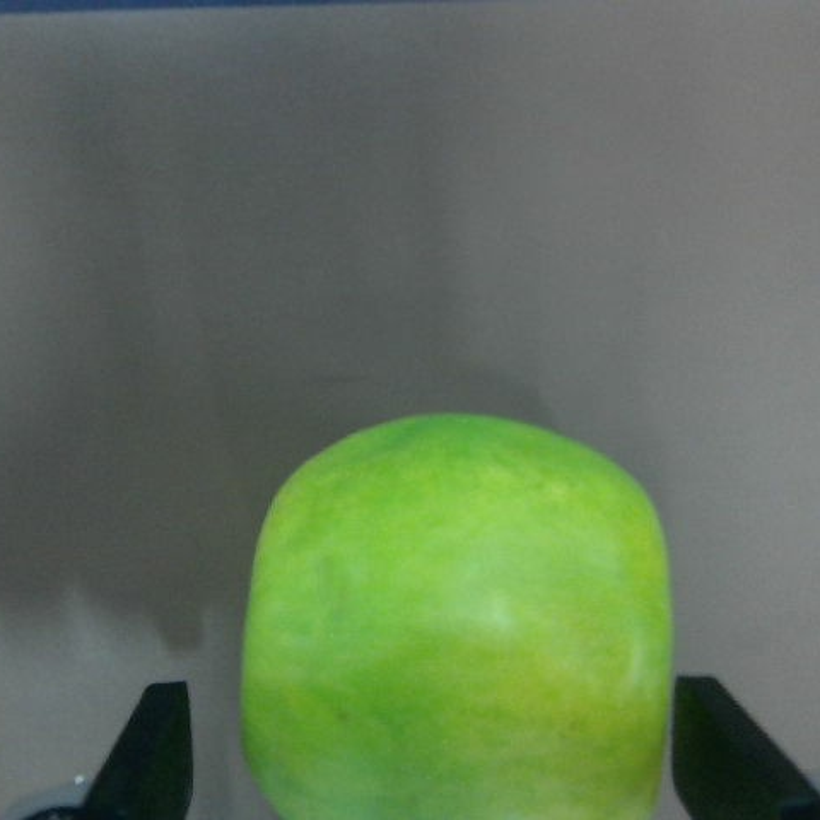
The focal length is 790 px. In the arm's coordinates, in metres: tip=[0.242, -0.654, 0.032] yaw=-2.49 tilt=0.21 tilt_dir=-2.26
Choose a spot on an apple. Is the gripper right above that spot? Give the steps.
Apple: pixel (456, 632)
Where the gripper would land: (426, 697)
Gap right in the image ≈ -0.001 m
Gap up in the image ≈ 0.022 m
Image right, in the arm's axes = (cos(yaw), sin(yaw)) = (cos(-2.49), sin(-2.49)) = (-0.795, -0.606)
Image up, in the arm's axes = (-sin(yaw), cos(yaw)) = (0.606, -0.795)
Move = gap right × image right + gap up × image up = -0.001 × (-0.795, -0.606) + 0.022 × (0.606, -0.795) = (0.014, -0.017) m
Goal = tip + move = (0.242, -0.654) + (0.014, -0.017) = (0.256, -0.671) m
Distance to move = √(0.014² + (-0.017)²) = 0.022 m
Lined up (within 0.02 m)? 0.022 ≥ 0.02, so no
